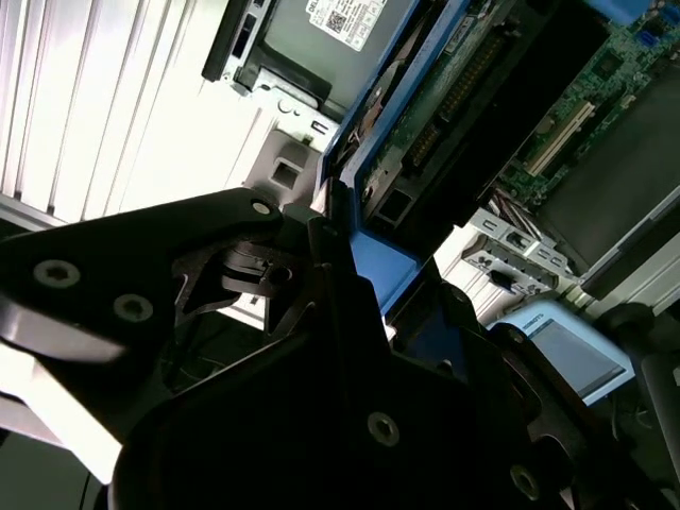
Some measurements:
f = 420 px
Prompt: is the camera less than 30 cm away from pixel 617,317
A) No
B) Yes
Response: A

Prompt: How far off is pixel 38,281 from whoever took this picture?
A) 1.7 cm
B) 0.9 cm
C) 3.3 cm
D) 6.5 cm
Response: D

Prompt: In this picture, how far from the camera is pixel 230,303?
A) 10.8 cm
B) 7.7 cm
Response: A

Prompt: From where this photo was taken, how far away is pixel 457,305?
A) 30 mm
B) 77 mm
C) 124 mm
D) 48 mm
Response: C

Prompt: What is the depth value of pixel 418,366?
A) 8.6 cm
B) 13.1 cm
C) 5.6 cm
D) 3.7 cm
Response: A

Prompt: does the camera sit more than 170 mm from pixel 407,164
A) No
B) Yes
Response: A

